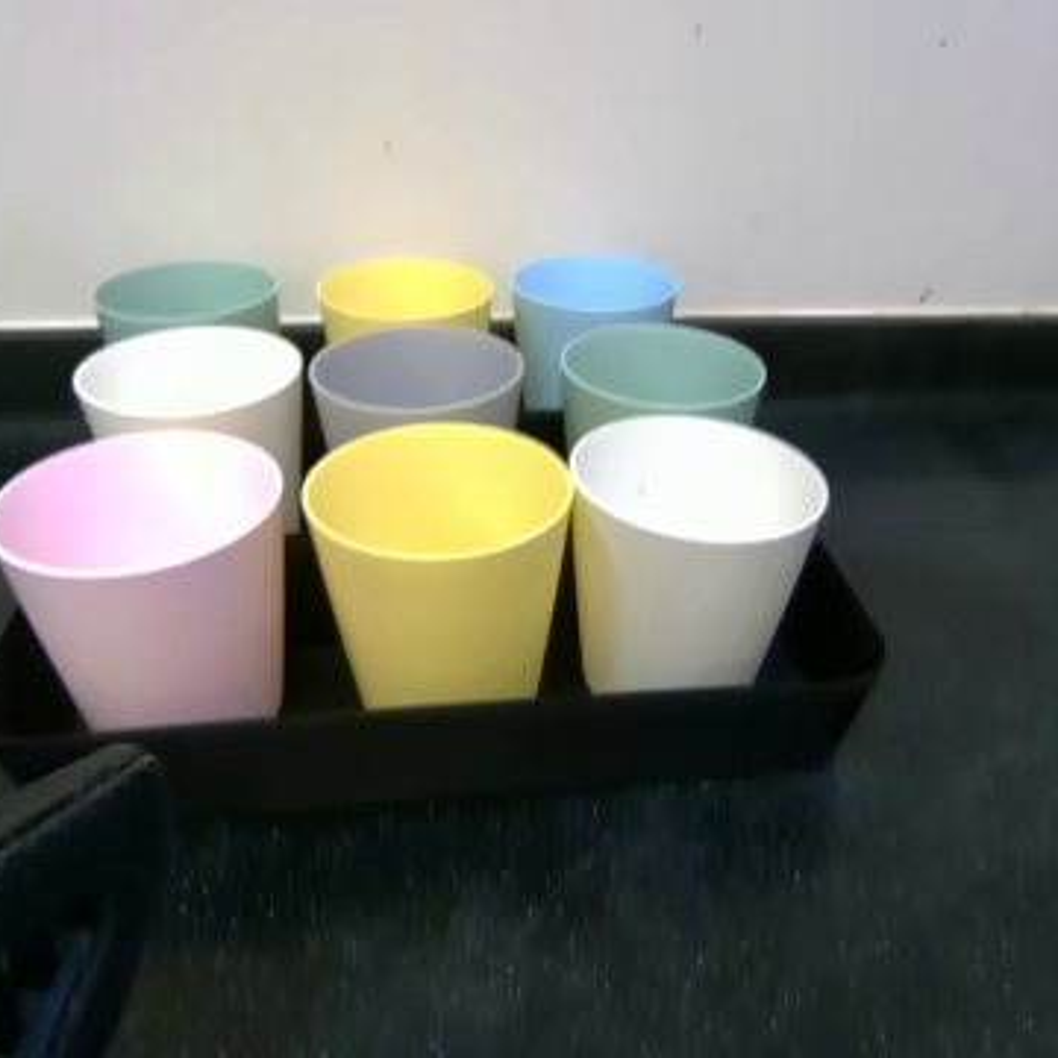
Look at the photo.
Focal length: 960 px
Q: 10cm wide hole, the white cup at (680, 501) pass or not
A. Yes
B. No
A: A
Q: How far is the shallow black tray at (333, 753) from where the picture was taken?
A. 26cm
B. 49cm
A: A
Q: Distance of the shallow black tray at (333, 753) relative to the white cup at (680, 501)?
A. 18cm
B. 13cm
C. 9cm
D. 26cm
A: B
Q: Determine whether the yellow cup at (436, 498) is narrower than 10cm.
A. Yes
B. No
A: A
